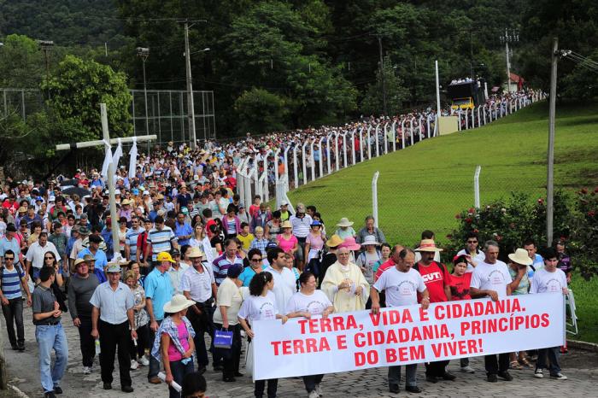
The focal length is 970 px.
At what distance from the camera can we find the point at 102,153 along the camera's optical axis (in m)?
47.9

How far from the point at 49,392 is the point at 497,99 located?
51.5 meters

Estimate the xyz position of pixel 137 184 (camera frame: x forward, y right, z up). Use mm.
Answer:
(28422, -4749, 413)

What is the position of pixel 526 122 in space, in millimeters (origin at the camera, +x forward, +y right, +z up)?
(50094, 11770, 3953)

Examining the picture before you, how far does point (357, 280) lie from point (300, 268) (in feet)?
17.6

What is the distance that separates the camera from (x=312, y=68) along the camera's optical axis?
63094 mm

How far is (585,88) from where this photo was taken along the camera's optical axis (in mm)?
48281

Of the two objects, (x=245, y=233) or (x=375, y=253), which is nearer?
(x=375, y=253)

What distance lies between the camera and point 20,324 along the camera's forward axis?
15.3m

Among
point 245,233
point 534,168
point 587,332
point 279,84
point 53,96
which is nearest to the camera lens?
point 587,332

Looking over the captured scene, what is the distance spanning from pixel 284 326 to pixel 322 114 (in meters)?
54.1

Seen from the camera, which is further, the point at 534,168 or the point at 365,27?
the point at 365,27

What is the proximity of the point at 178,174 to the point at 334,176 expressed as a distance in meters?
6.35

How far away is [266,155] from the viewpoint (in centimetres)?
2778

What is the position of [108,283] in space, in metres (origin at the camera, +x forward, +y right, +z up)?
(12.51, -2.46, -1.10)

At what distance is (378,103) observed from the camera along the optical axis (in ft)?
202

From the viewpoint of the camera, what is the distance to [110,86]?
49281mm

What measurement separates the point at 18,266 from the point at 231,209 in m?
5.83

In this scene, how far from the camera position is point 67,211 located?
73.4ft

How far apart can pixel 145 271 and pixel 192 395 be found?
11.4m

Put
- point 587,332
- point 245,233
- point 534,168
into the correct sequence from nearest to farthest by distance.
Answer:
point 587,332, point 245,233, point 534,168

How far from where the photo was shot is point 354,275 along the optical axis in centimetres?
1209
